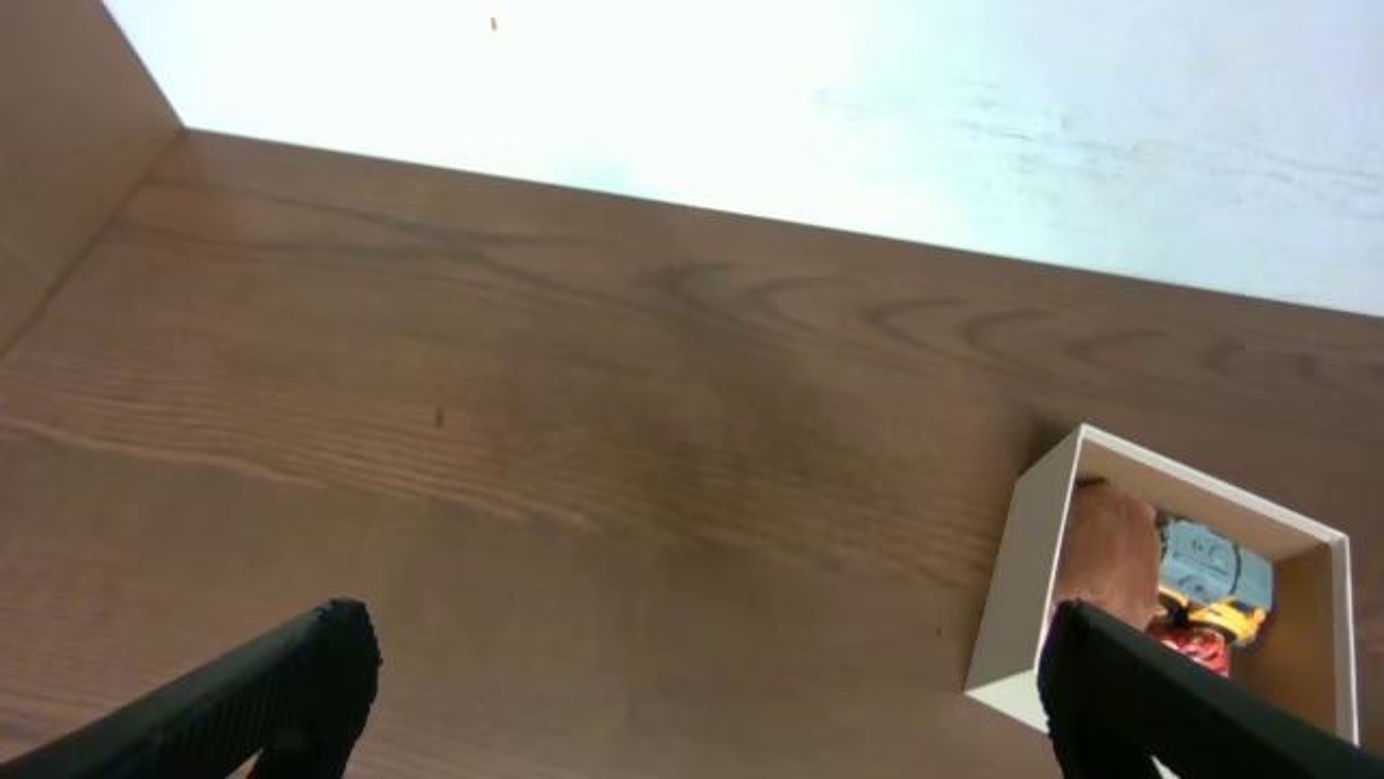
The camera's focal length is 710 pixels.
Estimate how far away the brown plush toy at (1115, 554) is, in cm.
47.6
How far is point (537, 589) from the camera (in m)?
0.513
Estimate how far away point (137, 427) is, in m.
0.551
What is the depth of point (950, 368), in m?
0.642
